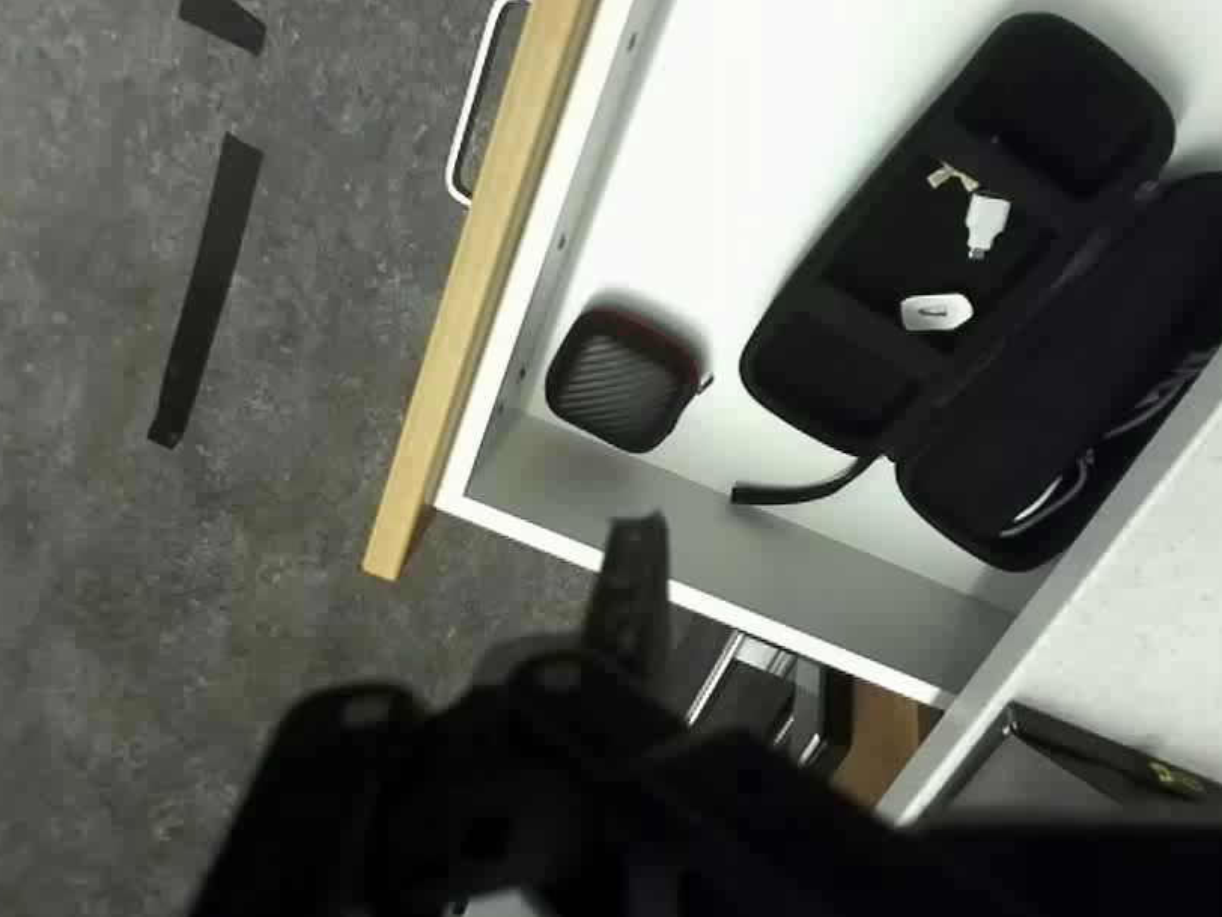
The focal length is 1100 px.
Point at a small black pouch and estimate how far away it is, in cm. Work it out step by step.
Pixel: (626, 380)
Edges: (563, 342), (687, 407)
Size in the image = sqrt((687 - 563)^2 + (407 - 342)^2) = 140 px
Real size: about 7.5 cm
Depth = focal length * real size / size in the image = 1100 * 7.5 / 140 = 58.9 cm
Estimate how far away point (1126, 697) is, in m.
0.503
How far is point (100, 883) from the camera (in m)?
1.975
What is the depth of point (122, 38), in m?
1.282
